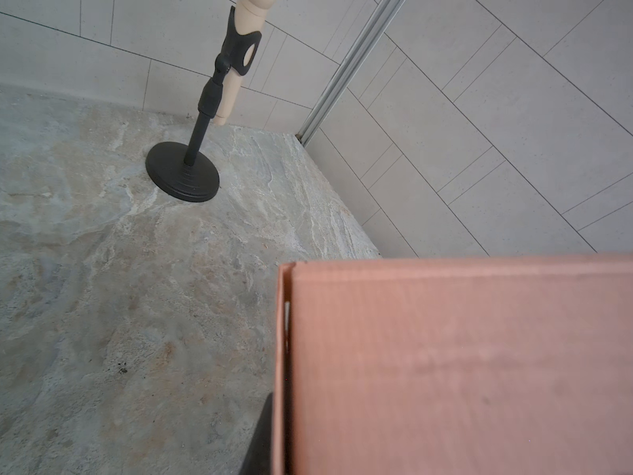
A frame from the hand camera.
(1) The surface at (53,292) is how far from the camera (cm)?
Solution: approx. 23 cm
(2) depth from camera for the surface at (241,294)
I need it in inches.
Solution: approx. 14 in
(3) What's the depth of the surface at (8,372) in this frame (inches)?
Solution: approx. 7 in
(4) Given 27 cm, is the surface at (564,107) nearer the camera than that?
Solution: no
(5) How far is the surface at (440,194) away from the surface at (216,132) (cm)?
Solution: approx. 53 cm
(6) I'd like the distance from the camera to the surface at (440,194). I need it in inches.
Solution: approx. 27 in
